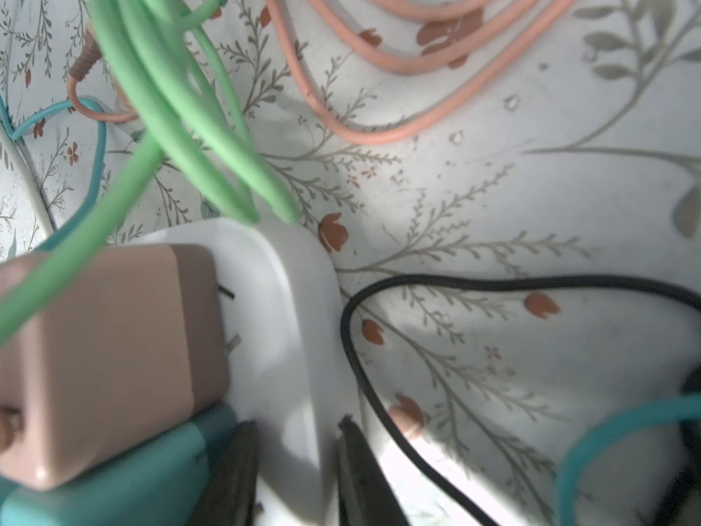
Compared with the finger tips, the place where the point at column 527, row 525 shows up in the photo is lower.
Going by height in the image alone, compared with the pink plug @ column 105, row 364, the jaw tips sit lower.
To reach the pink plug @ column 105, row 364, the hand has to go left.
